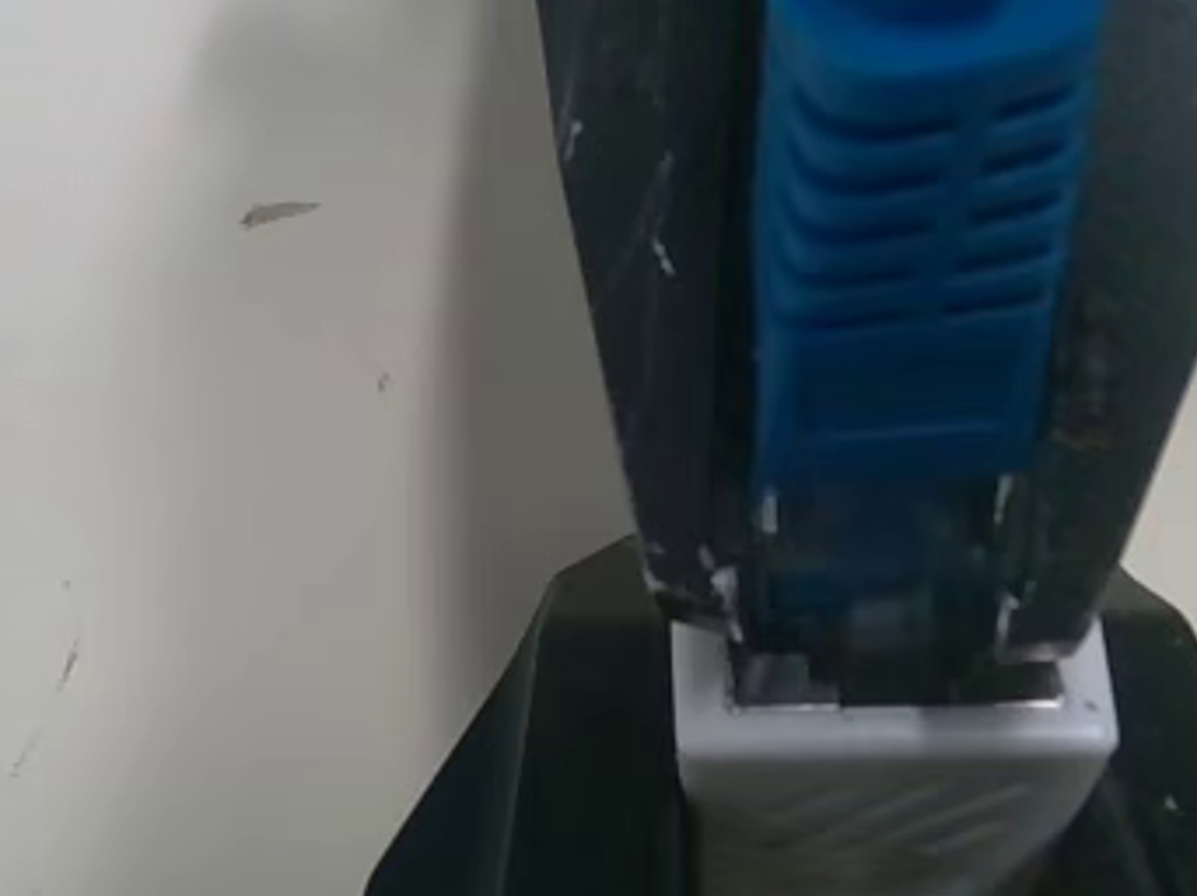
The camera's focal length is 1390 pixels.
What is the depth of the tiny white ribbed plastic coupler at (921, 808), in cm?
6.8
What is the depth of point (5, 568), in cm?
11.0
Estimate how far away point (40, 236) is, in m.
0.132
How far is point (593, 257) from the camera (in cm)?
6.0
